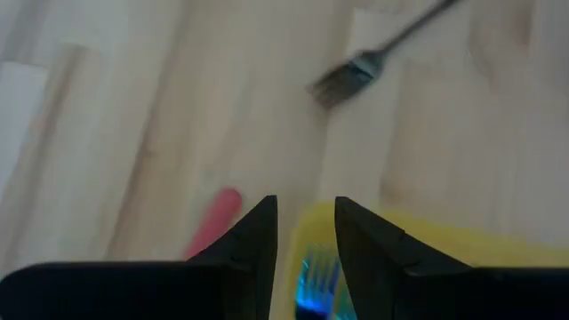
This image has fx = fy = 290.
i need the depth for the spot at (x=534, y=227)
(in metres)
0.215 m.
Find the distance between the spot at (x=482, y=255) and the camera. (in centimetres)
21.2 cm.
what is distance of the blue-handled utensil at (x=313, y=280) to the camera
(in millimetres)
203 mm.
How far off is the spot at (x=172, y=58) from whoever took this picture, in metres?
0.237 m.
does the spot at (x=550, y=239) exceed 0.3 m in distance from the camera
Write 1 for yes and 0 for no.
0
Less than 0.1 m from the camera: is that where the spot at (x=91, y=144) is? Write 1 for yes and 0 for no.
0
